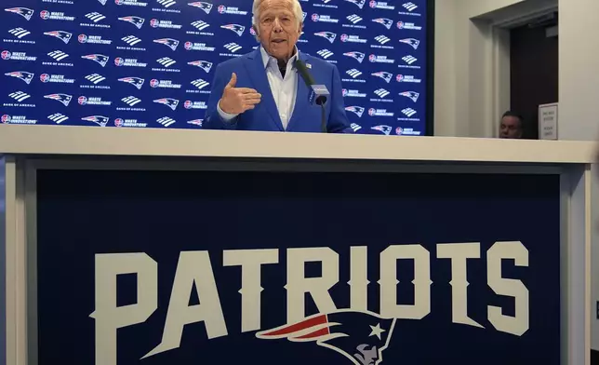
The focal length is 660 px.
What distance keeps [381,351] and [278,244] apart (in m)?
0.31

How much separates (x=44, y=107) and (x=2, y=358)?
2590 millimetres

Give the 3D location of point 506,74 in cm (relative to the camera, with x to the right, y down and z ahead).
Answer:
(140, -73, 446)

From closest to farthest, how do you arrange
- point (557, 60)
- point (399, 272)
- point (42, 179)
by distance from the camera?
point (42, 179), point (399, 272), point (557, 60)

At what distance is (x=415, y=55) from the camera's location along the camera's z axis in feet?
13.8

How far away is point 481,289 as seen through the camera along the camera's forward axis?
140 centimetres

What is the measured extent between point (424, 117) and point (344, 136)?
3.11m

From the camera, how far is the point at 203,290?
1.21 m

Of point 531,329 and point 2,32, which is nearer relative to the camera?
point 531,329

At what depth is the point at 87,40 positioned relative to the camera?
3.54 m

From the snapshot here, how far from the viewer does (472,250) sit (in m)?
1.39

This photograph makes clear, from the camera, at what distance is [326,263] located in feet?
4.21

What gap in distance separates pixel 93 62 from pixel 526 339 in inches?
112

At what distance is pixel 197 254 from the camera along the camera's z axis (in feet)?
3.96

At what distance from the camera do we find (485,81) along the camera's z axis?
14.5 feet

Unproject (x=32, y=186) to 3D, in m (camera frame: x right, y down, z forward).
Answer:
(-0.46, 0.01, 1.12)

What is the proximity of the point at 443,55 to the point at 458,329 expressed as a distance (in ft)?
11.0

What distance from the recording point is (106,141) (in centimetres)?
110

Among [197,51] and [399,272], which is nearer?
[399,272]

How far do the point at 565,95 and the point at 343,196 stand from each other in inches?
107

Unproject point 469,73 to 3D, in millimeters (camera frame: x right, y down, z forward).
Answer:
(1152, -741, 4457)

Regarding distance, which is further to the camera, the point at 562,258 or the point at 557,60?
the point at 557,60

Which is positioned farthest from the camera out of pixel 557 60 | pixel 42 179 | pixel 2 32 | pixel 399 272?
pixel 557 60
